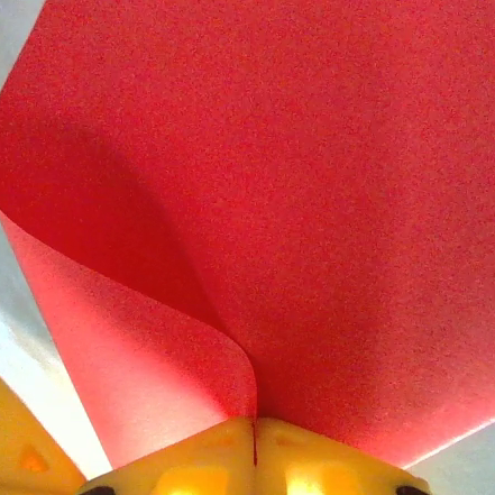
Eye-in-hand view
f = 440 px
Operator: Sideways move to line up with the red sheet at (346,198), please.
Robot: right by 1.3 cm
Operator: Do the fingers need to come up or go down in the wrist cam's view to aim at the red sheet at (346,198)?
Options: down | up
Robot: up
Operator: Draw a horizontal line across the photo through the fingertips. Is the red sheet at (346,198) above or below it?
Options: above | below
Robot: above
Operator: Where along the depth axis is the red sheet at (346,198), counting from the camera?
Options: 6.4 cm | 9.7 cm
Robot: 6.4 cm
